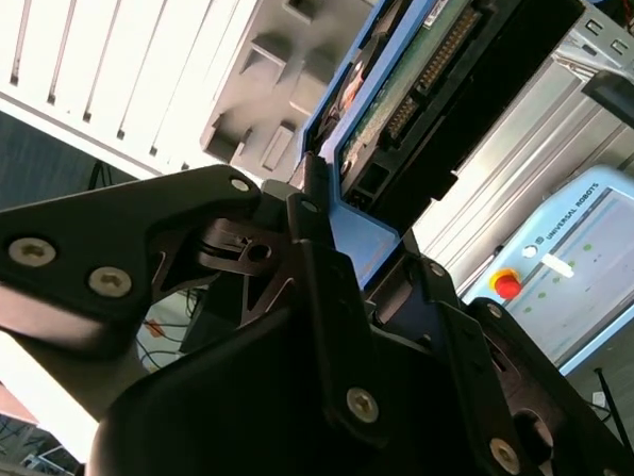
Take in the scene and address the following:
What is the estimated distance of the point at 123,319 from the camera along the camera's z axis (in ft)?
0.214

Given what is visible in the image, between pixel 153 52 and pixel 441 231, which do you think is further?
pixel 441 231

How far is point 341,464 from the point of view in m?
0.063

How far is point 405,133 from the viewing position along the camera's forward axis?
124mm

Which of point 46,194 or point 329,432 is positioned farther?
point 46,194

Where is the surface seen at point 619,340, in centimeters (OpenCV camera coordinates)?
(127.4, 43.0, 175.0)

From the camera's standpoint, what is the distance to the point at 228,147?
1.541 feet

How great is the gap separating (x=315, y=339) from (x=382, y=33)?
6.03 inches

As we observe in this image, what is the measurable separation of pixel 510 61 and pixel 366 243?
65mm

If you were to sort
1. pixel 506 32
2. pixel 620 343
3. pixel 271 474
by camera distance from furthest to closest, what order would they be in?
pixel 620 343 > pixel 506 32 > pixel 271 474

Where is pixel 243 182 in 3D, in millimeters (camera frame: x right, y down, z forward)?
(-19, -15, 111)

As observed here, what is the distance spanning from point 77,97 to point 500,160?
0.482 m

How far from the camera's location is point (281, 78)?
43.4 cm

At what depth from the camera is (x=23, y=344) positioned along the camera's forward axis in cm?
6.4

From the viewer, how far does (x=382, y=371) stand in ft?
0.245

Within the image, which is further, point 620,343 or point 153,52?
point 620,343

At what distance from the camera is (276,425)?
6.4 cm

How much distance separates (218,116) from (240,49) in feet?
0.239

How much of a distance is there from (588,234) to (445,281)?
465mm

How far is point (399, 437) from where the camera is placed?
7.2cm

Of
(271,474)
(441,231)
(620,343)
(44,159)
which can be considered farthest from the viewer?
(620,343)

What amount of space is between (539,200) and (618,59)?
10.44 inches

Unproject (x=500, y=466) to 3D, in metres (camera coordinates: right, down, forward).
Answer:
(0.030, 0.038, 0.069)
